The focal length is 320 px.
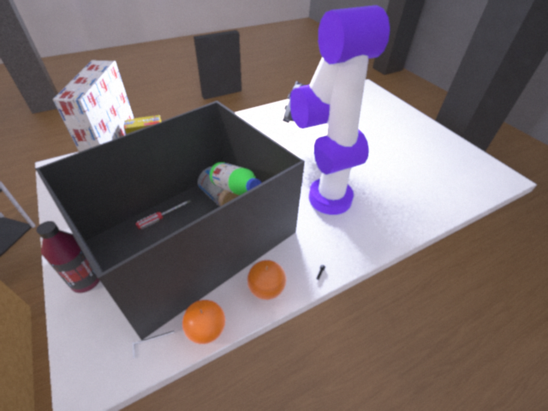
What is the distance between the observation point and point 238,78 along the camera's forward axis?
2.511m

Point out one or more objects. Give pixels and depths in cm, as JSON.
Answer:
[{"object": "bottle", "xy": [67, 258], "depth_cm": 58.1}, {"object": "screwdriver", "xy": [156, 217], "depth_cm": 78.0}]

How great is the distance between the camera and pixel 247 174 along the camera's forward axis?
66.7 centimetres

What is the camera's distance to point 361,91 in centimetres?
64.2

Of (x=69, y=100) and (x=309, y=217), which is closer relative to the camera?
(x=69, y=100)

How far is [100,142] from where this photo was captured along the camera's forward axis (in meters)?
0.711

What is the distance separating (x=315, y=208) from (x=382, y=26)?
0.427m

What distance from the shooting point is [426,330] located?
4.200ft

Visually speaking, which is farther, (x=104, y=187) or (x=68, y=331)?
(x=104, y=187)

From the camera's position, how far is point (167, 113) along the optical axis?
7.684ft

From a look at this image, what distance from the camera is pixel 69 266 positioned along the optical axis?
0.596 metres

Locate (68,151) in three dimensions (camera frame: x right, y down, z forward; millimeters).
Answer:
(-1278, -339, 2005)

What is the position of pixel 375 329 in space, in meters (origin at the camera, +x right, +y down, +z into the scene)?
(0.403, 0.492, 1.279)

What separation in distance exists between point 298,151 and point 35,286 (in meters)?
1.253

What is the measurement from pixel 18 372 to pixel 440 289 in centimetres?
161.3

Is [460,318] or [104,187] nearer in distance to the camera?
[104,187]

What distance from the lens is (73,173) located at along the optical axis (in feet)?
2.088

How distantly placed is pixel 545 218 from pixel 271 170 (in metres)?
1.771
